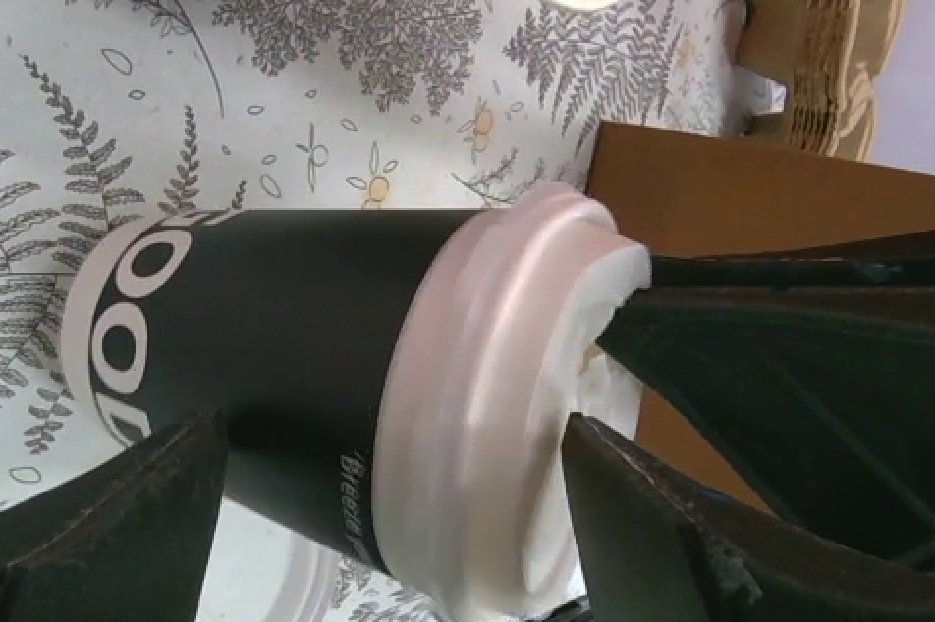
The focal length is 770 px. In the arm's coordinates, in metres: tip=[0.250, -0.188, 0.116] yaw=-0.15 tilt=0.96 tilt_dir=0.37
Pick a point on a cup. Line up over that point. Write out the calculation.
Cup: pixel (391, 360)
Spot straight below the gripper: (394, 429)
Error right in the picture ~ -0.011 m
Error up in the picture ~ 0.023 m
Picture right, in the arm's axes = (cos(yaw), sin(yaw)) = (cos(-0.15), sin(-0.15)) = (0.989, -0.149)
Picture up, in the arm's axes = (-sin(yaw), cos(yaw)) = (0.149, 0.989)
Move = error right * picture right + error up * picture up = -0.011 * (0.989, -0.149) + 0.023 * (0.149, 0.989) = (-0.007, 0.024) m
Target = tip + move = (0.250, -0.188) + (-0.007, 0.024) = (0.243, -0.164) m
Distance to move = sqrt((-0.007)**2 + 0.024**2) = 0.025 m
Lined up before moving (within 0.02 m)? 0.025 >= 0.02, so no
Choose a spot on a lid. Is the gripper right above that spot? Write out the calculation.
Lid: pixel (519, 295)
Spot straight below the gripper: (394, 429)
Error right in the picture ~ 0.005 m
Error up in the picture ~ 0.032 m
Picture right, in the arm's axes = (cos(yaw), sin(yaw)) = (cos(-0.15), sin(-0.15)) = (0.989, -0.149)
Picture up, in the arm's axes = (-sin(yaw), cos(yaw)) = (0.149, 0.989)
Move = error right * picture right + error up * picture up = 0.005 * (0.989, -0.149) + 0.032 * (0.149, 0.989) = (0.010, 0.031) m
Target = tip + move = (0.250, -0.188) + (0.010, 0.031) = (0.260, -0.157) m
Distance to move = sqrt(0.010**2 + 0.031**2) = 0.033 m
Lined up (within 0.02 m)? 0.033 >= 0.02, so no
